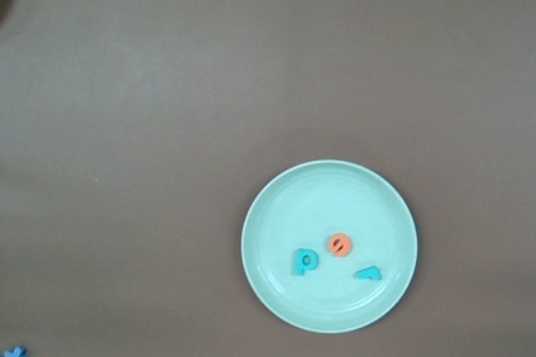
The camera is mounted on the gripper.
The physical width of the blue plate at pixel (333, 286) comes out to 20 cm.
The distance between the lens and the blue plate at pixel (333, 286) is 58 cm.
